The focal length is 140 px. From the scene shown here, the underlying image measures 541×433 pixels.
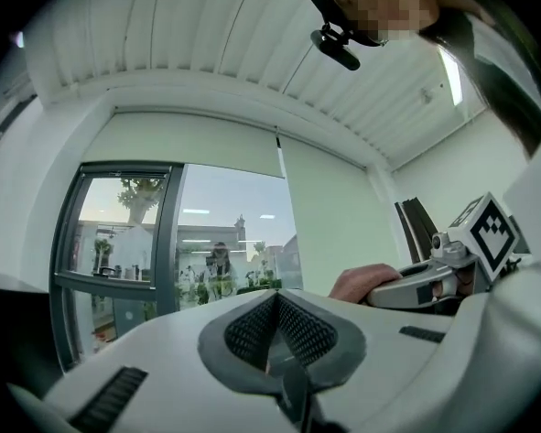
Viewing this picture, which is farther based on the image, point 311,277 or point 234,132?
point 234,132

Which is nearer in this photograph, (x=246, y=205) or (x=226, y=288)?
(x=226, y=288)

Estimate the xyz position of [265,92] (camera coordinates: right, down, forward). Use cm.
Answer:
(-6.2, -136.6, 123.8)

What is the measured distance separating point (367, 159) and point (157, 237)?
9.604 ft

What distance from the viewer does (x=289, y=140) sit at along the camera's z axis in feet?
4.872

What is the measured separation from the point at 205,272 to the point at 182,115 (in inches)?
56.55

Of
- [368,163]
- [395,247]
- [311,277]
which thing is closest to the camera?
[311,277]

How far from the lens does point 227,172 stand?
1.077m

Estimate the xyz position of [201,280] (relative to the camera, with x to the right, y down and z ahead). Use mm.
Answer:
(-430, 396, 765)

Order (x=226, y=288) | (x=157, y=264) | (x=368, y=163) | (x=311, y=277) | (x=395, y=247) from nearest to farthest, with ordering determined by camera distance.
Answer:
1. (x=157, y=264)
2. (x=226, y=288)
3. (x=311, y=277)
4. (x=395, y=247)
5. (x=368, y=163)

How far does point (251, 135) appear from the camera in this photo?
1.292m

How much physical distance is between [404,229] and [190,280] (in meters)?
2.578

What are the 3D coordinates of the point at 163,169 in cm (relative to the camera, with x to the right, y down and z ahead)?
(-78.8, -34.8, 85.4)

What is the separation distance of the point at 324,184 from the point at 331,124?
0.919 meters

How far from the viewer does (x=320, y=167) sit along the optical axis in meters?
1.509

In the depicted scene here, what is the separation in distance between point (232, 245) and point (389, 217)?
7.450ft

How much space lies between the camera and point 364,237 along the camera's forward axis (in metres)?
1.365

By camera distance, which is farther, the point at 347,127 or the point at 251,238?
the point at 347,127

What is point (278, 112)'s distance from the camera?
1.293 meters

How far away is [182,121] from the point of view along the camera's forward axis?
1.034m

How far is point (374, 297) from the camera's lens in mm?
123

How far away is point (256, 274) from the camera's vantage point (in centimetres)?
89.2

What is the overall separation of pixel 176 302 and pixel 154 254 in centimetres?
31.2
